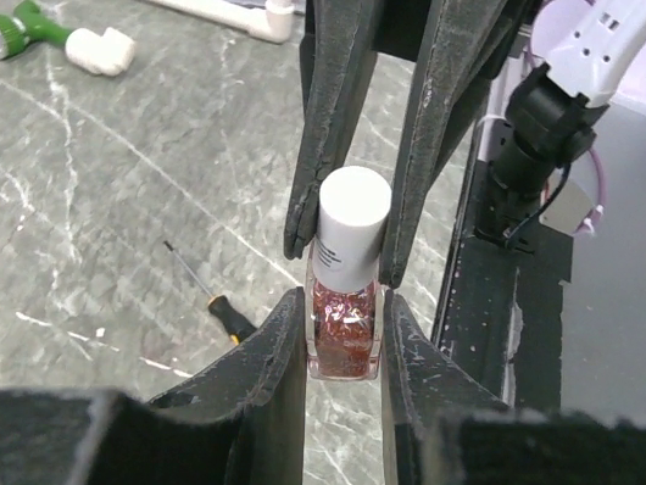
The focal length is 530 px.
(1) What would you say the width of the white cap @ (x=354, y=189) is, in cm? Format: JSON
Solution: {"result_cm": 1.3}
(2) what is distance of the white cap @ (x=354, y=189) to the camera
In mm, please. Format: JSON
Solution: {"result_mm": 110}
